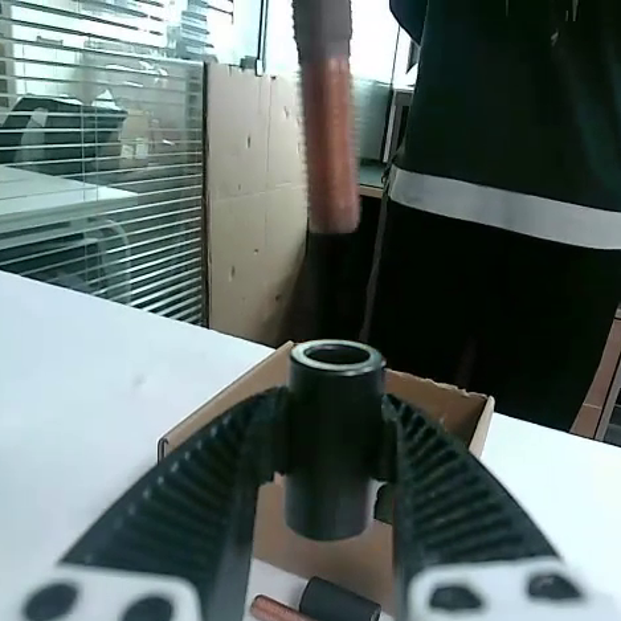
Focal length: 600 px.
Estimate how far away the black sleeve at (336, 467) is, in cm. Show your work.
Physical size ≈ 4.5 cm
Edges: (336, 340), (336, 540)
Apparent size = 540 - 340 = 200 px
Distance from the camera = focal length · physical size / apparent size = 600 · 4.5 / 200 = 13.5 cm
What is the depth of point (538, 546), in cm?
8.7
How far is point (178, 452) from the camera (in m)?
0.11
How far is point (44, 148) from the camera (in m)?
0.91
